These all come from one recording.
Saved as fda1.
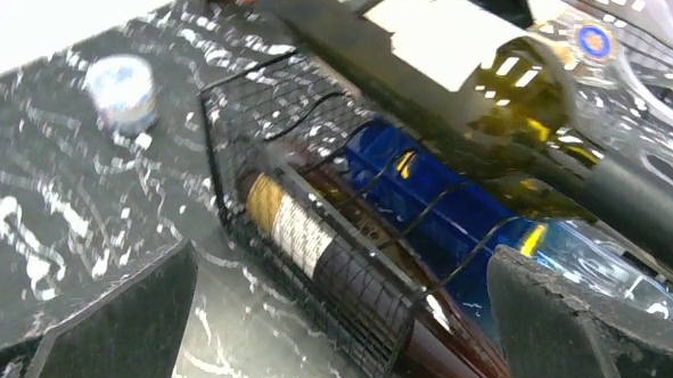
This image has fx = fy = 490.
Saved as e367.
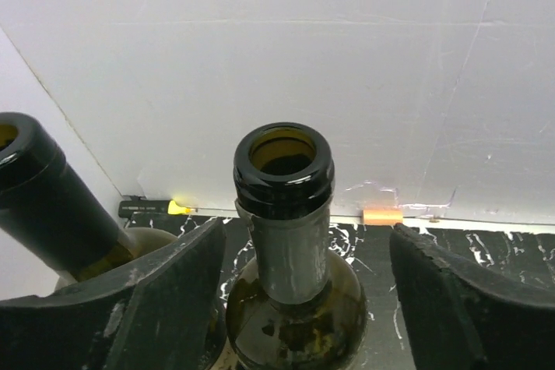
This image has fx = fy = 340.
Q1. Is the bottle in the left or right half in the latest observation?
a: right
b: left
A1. b

